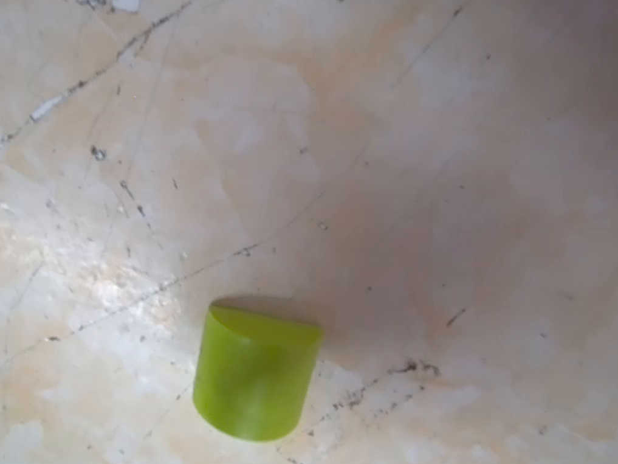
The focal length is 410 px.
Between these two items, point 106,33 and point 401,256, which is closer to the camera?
point 106,33

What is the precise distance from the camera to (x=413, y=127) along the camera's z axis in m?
0.118

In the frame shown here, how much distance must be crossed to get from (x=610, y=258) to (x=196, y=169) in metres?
0.123

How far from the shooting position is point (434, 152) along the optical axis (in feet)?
0.397

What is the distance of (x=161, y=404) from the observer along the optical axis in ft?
0.409

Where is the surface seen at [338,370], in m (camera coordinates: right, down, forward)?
(0.009, 0.042, 0.131)

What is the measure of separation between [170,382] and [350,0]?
112mm

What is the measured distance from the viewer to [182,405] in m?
0.126

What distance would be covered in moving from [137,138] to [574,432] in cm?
16.6

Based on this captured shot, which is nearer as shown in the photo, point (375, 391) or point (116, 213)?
point (116, 213)

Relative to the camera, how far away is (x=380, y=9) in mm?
111

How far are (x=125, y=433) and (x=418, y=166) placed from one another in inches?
4.74

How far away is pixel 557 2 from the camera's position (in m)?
0.118

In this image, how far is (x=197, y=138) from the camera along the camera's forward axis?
110mm

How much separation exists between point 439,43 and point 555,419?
11.9 cm

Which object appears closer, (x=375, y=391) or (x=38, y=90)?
(x=38, y=90)

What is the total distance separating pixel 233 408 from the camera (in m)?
0.111

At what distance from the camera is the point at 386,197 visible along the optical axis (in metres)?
0.122

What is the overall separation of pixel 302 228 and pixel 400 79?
0.043 metres

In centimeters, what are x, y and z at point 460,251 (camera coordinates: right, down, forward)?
(4.3, 0.6, 12.9)

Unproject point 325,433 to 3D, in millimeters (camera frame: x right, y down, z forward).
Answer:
(5, 64, 136)
